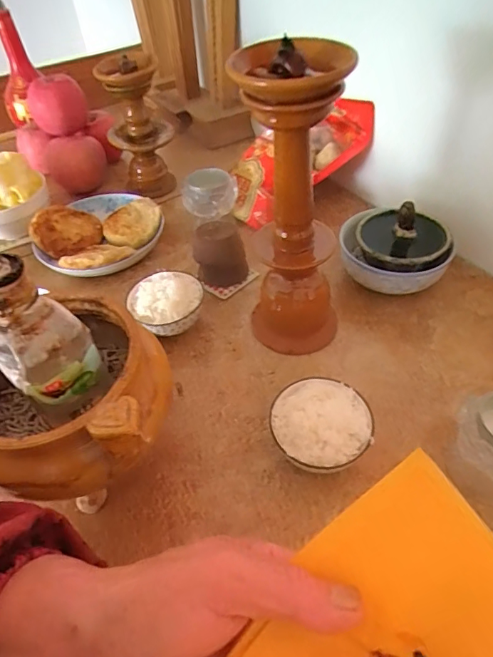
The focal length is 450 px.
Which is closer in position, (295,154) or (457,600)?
(457,600)

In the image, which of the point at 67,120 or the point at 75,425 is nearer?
the point at 75,425

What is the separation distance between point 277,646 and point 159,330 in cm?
32.8

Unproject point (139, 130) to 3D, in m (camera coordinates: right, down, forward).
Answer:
(-0.155, -0.288, 0.650)

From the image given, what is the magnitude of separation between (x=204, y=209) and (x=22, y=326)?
0.356 metres

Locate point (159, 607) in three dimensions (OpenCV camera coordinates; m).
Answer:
(-0.033, 0.105, 0.169)

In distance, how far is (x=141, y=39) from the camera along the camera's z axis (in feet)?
3.144

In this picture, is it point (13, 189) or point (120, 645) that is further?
point (13, 189)

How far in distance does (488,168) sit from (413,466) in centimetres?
43.2

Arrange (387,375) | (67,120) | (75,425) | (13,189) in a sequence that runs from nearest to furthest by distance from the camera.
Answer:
(75,425) → (387,375) → (13,189) → (67,120)

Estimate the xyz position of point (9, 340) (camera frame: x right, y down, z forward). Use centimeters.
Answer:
(-15.0, 0.8, 28.4)

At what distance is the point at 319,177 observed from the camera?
1.972 feet

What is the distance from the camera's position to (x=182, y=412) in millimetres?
440

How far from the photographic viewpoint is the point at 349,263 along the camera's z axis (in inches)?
20.10

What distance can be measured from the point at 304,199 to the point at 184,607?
0.315 meters

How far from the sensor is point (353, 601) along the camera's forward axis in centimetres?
18.1

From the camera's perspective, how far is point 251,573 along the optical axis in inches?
6.99

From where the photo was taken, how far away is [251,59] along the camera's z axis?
0.324 meters

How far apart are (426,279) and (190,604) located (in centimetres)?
41.5

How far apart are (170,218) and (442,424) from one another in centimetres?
46.7

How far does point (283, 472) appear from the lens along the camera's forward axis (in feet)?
1.285

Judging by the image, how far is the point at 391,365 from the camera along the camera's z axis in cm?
46.4

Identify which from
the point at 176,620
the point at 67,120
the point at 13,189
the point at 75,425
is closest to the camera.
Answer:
the point at 176,620
